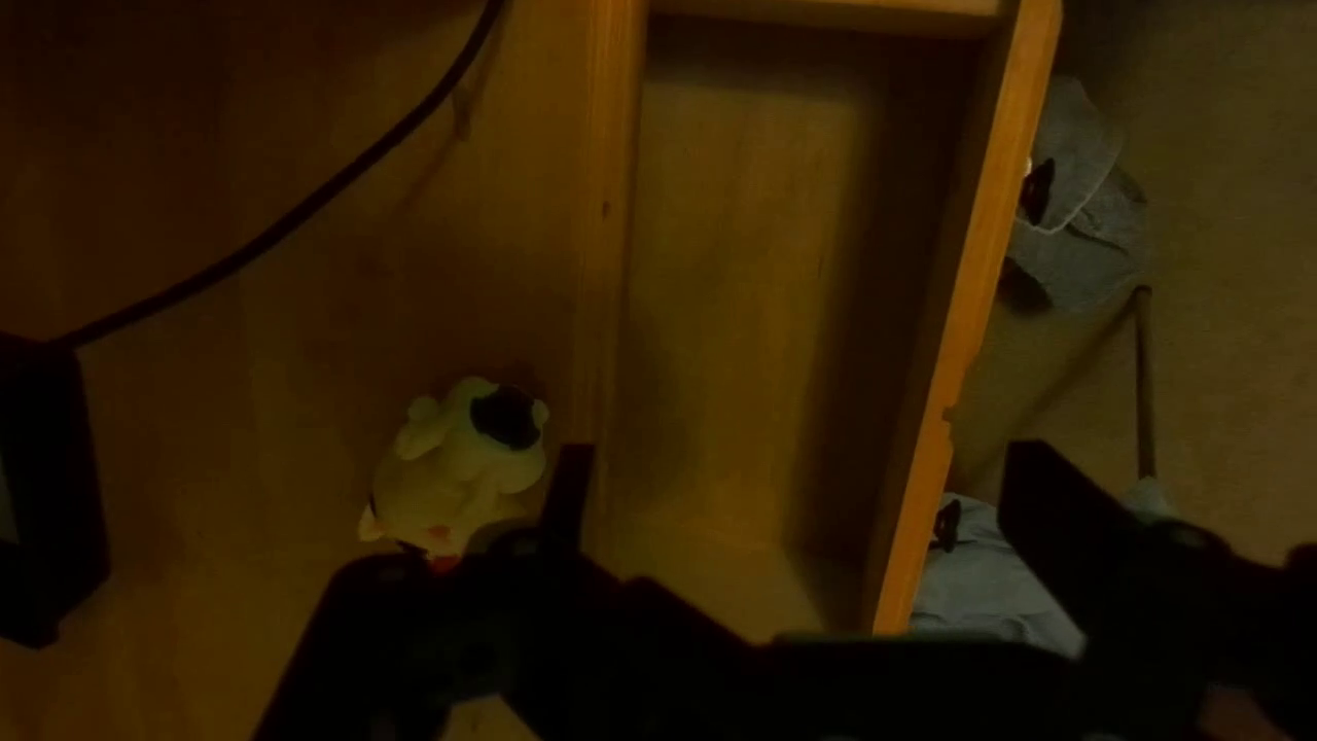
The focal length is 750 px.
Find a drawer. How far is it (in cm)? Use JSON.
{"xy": [811, 127], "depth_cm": 38.9}
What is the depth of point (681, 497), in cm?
48.6
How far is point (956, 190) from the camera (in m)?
0.317
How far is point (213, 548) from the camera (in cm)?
44.3
